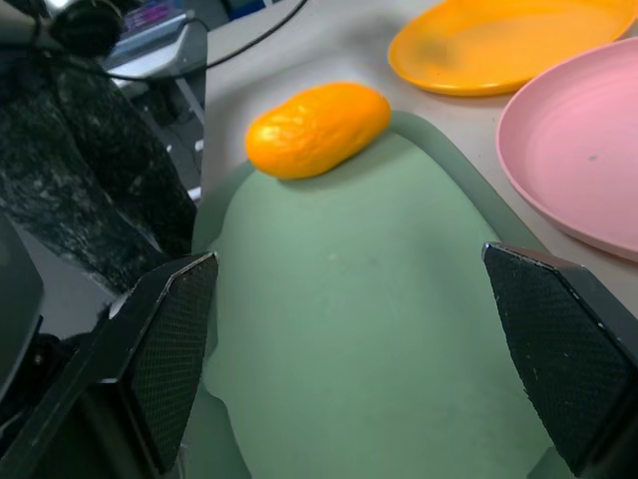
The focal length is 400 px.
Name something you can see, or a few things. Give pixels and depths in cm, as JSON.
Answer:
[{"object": "pink plate", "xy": [582, 159], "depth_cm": 22.9}]

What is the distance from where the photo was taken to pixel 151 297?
0.069 metres

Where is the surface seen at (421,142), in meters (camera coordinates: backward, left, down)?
(-0.290, -0.078, -0.070)

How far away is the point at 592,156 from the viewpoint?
0.748 ft

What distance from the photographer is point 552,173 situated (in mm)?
229

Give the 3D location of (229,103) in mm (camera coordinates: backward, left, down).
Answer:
(-469, 100, -160)

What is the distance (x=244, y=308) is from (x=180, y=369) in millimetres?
176

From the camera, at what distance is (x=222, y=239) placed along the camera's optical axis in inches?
11.71

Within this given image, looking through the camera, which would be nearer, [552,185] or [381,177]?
[552,185]

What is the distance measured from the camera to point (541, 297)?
0.249 feet

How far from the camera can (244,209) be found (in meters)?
0.311

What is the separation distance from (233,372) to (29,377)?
0.173m

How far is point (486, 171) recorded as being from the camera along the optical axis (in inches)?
9.90

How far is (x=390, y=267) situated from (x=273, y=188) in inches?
5.07

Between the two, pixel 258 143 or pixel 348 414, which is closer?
pixel 348 414

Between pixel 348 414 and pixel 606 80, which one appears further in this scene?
pixel 606 80

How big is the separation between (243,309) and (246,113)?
265mm

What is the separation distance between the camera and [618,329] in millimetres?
60
